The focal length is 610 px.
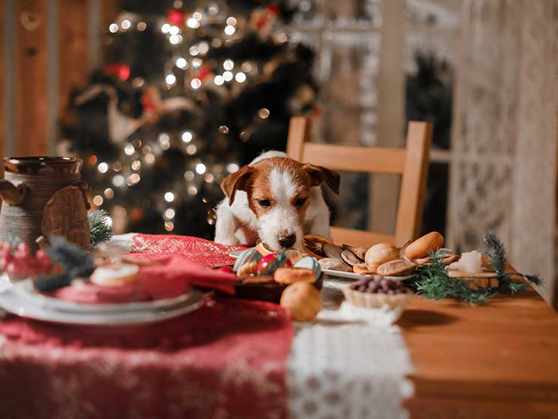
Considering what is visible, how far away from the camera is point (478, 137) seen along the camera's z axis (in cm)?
328

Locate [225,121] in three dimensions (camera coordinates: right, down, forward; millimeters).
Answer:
(-249, -412, 2867)

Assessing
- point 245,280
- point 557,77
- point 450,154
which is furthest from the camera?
point 450,154

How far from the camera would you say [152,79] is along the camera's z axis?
310 cm

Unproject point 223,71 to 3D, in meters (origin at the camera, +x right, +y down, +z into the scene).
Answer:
(-0.26, -0.65, 2.89)

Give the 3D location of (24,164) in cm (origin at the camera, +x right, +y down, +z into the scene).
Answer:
(-40, -7, 95)

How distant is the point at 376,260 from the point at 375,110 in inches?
96.7

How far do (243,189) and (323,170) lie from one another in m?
0.19

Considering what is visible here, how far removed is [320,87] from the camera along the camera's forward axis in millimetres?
3199

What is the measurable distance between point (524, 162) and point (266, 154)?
1858 millimetres

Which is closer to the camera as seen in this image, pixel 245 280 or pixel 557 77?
pixel 245 280

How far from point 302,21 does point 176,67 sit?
83 centimetres

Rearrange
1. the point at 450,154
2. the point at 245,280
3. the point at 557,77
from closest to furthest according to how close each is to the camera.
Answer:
the point at 245,280 → the point at 557,77 → the point at 450,154

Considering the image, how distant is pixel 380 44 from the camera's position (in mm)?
3330

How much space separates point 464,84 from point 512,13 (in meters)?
0.42

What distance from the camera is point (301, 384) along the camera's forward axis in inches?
26.0

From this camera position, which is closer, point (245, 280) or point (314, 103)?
point (245, 280)

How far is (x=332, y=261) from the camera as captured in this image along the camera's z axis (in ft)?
3.57

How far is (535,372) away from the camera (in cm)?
67

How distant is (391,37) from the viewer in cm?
331

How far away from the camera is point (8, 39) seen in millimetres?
3423

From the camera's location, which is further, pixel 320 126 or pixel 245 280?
pixel 320 126

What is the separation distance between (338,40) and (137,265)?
110 inches
